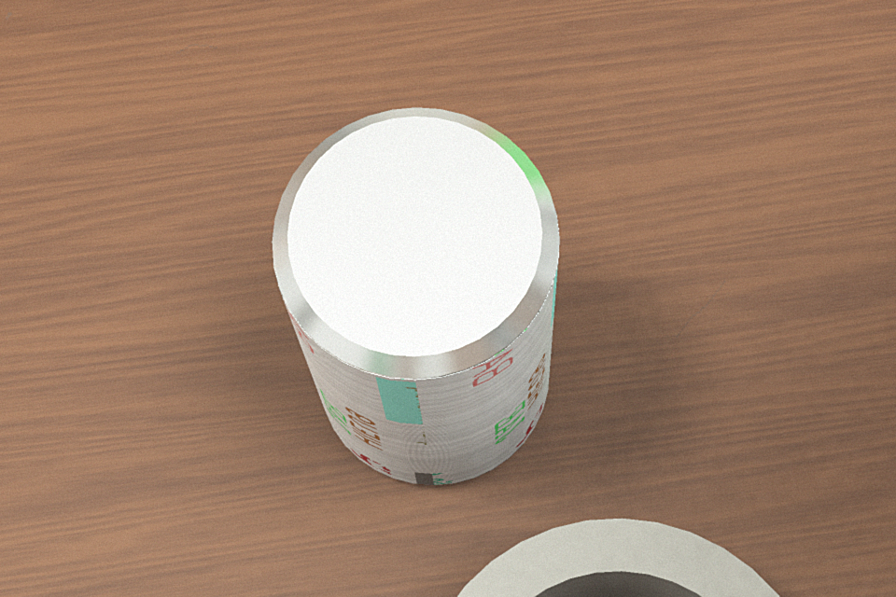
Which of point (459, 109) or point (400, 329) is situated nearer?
point (400, 329)

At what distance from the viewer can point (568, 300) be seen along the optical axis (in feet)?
1.790

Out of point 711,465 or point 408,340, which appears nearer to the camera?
point 408,340

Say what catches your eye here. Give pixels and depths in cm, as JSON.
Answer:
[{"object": "can", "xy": [422, 290], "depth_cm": 42.0}]

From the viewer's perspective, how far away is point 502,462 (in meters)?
0.526

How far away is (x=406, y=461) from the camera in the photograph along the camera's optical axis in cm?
49.9

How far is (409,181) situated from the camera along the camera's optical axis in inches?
16.84

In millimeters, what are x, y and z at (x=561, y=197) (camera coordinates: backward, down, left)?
(-556, -30, -34)

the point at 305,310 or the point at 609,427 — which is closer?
the point at 305,310

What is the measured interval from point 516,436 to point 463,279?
3.98 inches

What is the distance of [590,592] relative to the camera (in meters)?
0.504

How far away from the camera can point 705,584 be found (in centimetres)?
47.1

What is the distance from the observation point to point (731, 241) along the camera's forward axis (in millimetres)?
550

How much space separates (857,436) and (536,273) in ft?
0.504

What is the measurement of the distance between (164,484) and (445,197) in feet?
0.504

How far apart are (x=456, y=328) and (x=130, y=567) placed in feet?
0.519

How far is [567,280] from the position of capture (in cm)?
54.8

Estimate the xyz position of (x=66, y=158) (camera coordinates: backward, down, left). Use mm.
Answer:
(-565, -43, 116)
